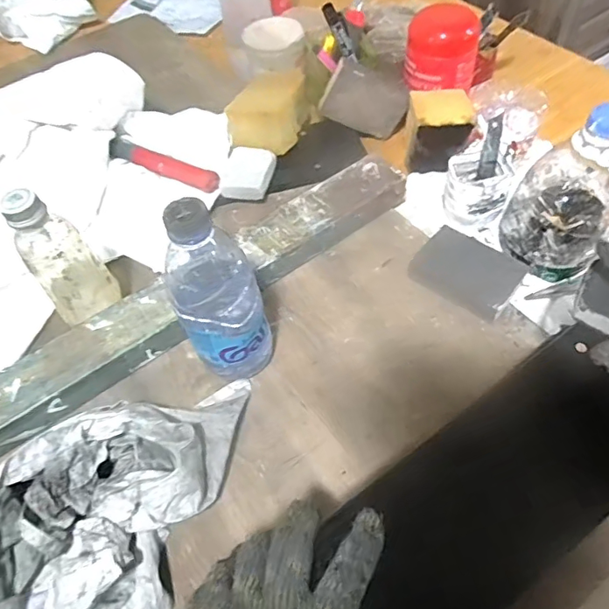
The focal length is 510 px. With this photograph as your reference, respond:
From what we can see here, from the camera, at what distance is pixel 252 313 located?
0.42m

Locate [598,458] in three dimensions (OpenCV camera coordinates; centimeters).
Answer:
(22.4, 11.8, 39.2)

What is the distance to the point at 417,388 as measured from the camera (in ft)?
1.56

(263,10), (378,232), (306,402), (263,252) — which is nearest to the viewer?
(306,402)

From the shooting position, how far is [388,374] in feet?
1.58

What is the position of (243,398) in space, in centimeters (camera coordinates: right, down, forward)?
(-5.5, 8.5, 46.6)

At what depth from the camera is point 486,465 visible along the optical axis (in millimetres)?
415

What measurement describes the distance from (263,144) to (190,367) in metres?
0.29

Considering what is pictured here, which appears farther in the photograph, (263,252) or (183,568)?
(263,252)

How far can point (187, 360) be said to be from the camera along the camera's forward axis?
0.51 m

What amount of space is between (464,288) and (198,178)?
1.081 ft

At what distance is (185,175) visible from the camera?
0.62m

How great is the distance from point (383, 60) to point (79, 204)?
17.05 inches

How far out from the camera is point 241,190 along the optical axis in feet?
1.96

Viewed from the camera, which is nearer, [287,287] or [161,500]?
[161,500]

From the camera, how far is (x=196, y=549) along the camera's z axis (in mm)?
410

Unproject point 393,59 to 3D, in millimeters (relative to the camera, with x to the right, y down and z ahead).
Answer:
(118, -324, 682)

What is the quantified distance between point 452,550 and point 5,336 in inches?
18.43

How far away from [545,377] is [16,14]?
97.7cm

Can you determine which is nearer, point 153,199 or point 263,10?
point 153,199

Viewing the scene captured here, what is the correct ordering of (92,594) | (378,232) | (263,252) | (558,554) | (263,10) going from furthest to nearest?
(263,10) > (378,232) > (263,252) > (558,554) > (92,594)

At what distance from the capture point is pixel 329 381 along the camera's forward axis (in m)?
0.48

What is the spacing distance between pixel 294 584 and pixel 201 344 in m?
0.22
